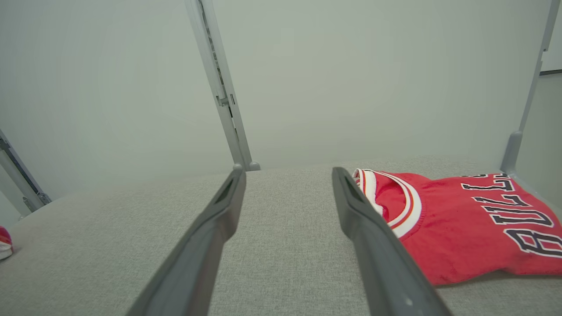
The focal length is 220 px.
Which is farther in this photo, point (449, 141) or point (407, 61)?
point (449, 141)

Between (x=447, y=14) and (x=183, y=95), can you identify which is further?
(x=183, y=95)

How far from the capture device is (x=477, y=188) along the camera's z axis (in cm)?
27.8

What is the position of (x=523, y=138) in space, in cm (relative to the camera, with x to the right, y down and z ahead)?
(84.9, -6.5, 71.6)

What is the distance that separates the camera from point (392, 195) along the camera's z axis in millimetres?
287

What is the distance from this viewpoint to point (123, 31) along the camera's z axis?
2.235 ft

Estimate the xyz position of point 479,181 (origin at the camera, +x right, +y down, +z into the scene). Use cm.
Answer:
(27.4, 3.5, 28.9)

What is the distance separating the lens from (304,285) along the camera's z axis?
226 mm

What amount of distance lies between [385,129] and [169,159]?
0.84m

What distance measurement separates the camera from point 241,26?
2.131 ft

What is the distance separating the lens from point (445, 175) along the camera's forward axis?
369 mm

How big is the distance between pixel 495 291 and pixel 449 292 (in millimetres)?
41

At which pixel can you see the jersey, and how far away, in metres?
(461, 228), 0.224 metres

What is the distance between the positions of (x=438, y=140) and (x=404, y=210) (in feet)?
2.15

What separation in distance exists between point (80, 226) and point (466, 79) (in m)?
1.07

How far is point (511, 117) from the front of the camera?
2.273 ft

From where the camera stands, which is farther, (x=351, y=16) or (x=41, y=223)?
(x=351, y=16)

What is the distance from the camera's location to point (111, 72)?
29.24 inches
